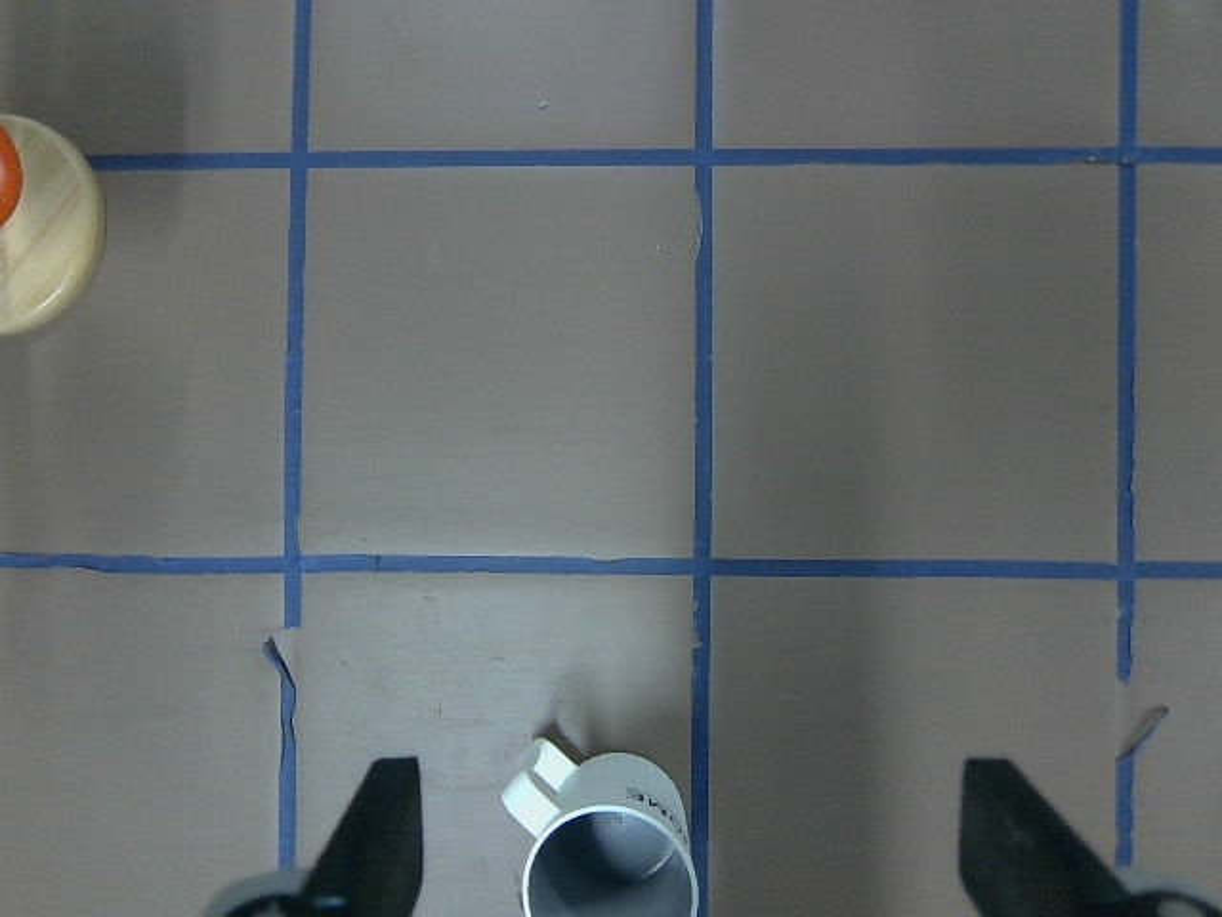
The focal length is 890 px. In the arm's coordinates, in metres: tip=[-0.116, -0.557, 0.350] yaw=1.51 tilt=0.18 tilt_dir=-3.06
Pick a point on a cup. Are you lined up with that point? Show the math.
Cup: at (600, 870)
Spot straight below the gripper: (660, 601)
Offset right in the image: about -0.038 m
Offset up in the image: about -0.154 m
Image right, in the arm's axes = (cos(yaw), sin(yaw)) = (cos(1.51), sin(1.51)) = (0.061, 0.998)
Image up, in the arm's axes = (-sin(yaw), cos(yaw)) = (-0.998, 0.061)
Move = offset right * image right + offset up * image up = -0.038 * (0.061, 0.998) + (-0.154) * (-0.998, 0.061) = (0.151, -0.047) m
Goal = tip + move = (-0.116, -0.557) + (0.151, -0.047) = (0.035, -0.604) m
Distance to move = sqrt(0.151^2 + (-0.047)^2) = 0.158 m
Lined up (within 0.02 m)? 0.158 >= 0.02, so no
